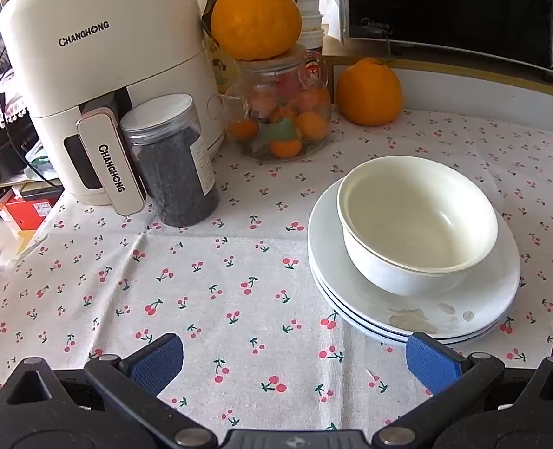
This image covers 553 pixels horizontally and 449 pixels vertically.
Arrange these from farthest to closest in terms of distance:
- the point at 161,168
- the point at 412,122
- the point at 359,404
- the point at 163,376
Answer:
the point at 412,122, the point at 161,168, the point at 359,404, the point at 163,376

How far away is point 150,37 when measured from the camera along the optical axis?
28.3 centimetres

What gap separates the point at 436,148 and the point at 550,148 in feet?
0.726

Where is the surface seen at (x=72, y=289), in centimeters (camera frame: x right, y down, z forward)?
(-20.4, 6.0, 29.8)

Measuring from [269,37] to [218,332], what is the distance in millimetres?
275

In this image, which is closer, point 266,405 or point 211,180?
point 266,405

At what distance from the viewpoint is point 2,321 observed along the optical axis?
0.275 metres

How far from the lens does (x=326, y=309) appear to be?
256mm

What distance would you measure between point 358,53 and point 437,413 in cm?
53.7

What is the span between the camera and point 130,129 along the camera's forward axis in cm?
27.2

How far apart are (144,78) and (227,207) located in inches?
6.28

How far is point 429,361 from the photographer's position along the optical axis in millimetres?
108

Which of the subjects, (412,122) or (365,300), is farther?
(412,122)

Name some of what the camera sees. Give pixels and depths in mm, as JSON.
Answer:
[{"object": "white bowl", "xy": [417, 223], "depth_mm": 252}, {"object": "microwave", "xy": [474, 0], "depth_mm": 343}, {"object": "air fryer", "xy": [110, 78], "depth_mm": 286}, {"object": "dark jar", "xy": [171, 162], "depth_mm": 295}]

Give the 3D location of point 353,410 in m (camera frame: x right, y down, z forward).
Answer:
(0.049, 0.121, 0.198)

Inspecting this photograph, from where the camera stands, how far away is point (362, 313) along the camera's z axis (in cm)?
20.2

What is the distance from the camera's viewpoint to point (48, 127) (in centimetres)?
30.8

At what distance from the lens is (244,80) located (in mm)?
362
